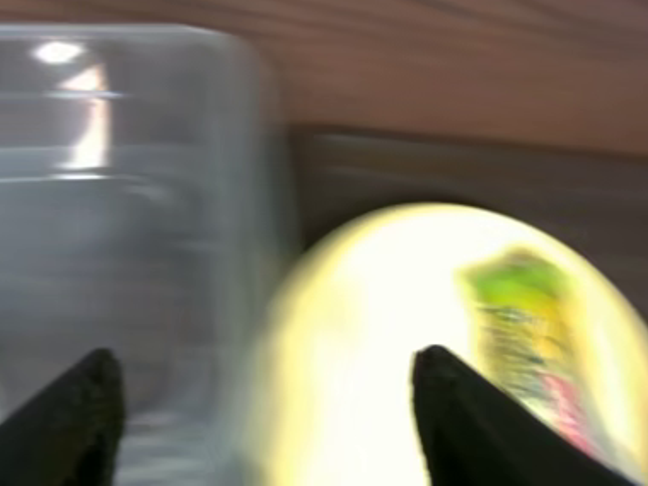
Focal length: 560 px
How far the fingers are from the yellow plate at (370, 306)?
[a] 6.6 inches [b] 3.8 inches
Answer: a
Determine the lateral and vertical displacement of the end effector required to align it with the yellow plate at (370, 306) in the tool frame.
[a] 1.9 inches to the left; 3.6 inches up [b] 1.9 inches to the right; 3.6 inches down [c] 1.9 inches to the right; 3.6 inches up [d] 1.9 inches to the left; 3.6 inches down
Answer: b
